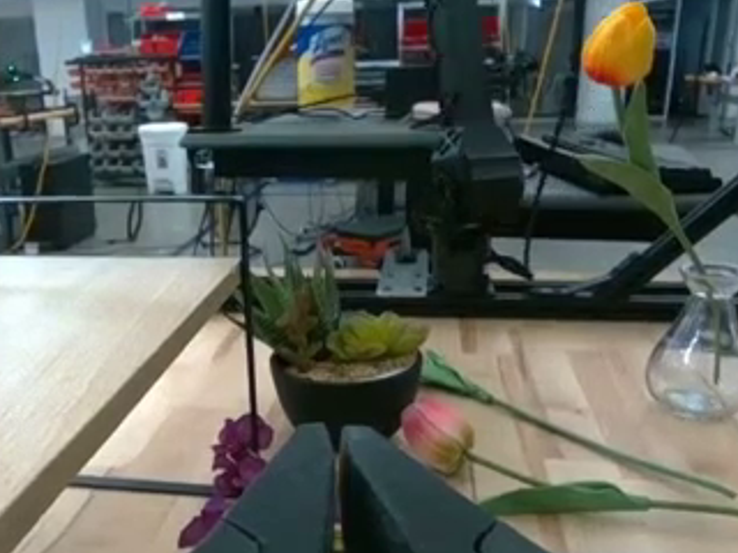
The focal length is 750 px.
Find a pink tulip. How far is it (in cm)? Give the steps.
Pixel: (437, 427)
Opposite edges: (407, 411), (466, 455)
Size in the image = √((466 − 407)² + (455 − 411)²) = 74 px
Physical size ≈ 4.7 cm
Depth = focal length × physical size / size in the image = 750 × 4.7 / 74 = 47.6 cm
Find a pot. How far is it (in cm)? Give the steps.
Pixel: (365, 402)
Opposite edges: (280, 399), (413, 399)
Size in the image = 413 − 280 = 133 px
Physical size ≈ 9.0 cm
Depth = focal length × physical size / size in the image = 750 × 9.0 / 133 = 50.8 cm
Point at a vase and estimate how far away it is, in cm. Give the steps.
Pixel: (699, 369)
Opposite edges: (701, 268), (701, 420)
Size in the image = 420 − 268 = 152 px
Physical size ≈ 10.8 cm
Depth = focal length × physical size / size in the image = 750 × 10.8 / 152 = 53.3 cm
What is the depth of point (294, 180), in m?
1.13
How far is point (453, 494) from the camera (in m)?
0.08
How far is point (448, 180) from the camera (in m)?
0.71
